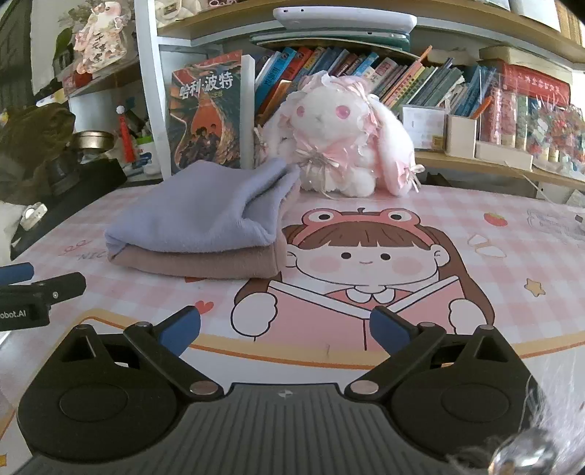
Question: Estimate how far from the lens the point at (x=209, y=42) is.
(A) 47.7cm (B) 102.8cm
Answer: (A)

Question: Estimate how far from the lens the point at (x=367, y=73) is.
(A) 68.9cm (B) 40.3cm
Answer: (B)

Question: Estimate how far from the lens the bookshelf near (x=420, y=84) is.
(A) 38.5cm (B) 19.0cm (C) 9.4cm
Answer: (A)

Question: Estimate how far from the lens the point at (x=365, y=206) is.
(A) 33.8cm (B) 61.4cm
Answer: (A)

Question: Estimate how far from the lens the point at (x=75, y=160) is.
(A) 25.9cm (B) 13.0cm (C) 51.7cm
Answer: (C)

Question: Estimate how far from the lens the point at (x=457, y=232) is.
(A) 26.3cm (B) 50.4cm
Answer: (A)

